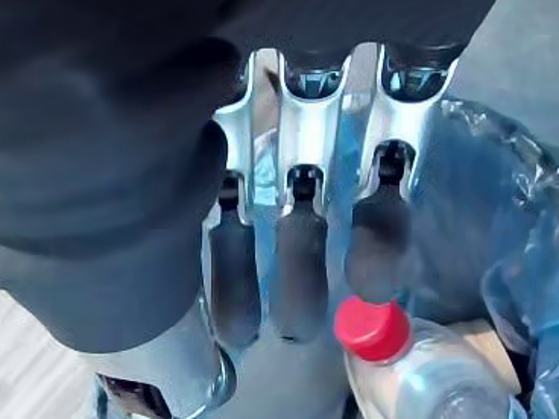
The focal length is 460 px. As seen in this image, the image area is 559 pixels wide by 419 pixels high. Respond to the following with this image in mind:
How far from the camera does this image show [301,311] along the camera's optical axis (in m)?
0.133

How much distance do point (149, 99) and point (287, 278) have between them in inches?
3.48

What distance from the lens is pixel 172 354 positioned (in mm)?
93

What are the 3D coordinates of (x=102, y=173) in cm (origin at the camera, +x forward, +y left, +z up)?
(5.6, 2.2, 0.4)

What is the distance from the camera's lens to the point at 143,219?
66 millimetres

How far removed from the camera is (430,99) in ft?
0.374

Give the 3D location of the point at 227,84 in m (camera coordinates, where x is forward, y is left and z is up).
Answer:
(0.064, 0.007, 0.017)

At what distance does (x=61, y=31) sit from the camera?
0.139 ft

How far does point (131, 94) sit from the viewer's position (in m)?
0.051

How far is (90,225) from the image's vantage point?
0.063 metres

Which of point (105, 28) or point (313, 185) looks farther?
point (313, 185)

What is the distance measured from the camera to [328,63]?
99mm

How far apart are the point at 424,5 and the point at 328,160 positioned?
61mm

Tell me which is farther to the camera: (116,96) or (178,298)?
(178,298)

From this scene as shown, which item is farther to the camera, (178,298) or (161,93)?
(178,298)

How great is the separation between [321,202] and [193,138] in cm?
7.7

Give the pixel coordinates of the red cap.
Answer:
[374,328]

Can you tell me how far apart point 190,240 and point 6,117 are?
0.036 m
